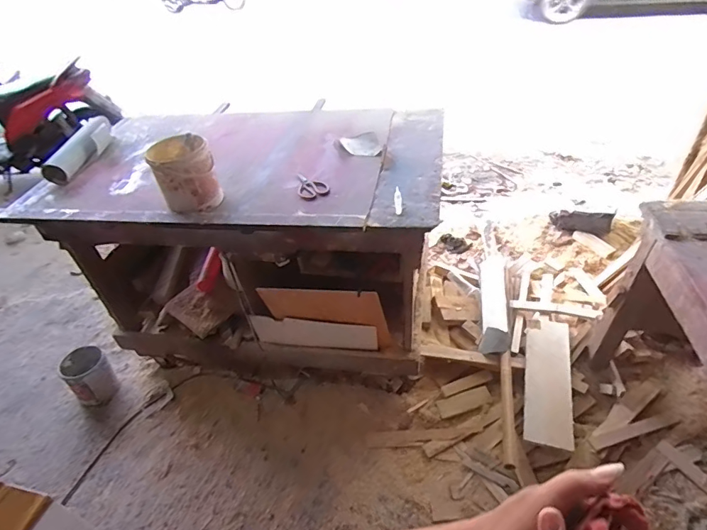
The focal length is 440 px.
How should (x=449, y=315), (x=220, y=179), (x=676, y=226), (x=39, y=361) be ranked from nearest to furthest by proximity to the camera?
(x=676, y=226), (x=220, y=179), (x=449, y=315), (x=39, y=361)

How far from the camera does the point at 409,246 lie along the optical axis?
1266 mm

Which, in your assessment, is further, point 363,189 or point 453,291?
point 453,291

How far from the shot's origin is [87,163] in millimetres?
1844

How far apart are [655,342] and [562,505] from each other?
200.4 centimetres

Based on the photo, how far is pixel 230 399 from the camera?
75.39 inches

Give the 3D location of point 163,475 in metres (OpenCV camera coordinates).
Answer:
(-0.756, 0.834, 1.738)

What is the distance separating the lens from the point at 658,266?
4.323 feet

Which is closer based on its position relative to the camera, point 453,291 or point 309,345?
point 309,345

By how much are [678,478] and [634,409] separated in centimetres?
24.9

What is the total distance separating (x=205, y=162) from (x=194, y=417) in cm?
115.5

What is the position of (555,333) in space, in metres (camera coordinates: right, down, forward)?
(0.853, 0.287, 1.851)

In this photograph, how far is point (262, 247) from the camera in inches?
54.69

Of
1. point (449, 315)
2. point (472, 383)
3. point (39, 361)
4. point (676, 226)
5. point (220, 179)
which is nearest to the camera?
point (676, 226)

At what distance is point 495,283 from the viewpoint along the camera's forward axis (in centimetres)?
216.5

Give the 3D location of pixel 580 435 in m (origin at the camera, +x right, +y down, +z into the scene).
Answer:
(0.836, 0.630, 1.612)

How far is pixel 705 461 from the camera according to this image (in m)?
1.546

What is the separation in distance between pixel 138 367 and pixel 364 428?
1.201 m

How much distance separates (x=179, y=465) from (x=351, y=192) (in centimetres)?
129.9

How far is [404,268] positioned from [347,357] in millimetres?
540

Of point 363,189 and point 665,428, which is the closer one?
point 363,189

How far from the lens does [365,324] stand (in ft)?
5.208

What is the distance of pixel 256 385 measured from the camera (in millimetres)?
1911
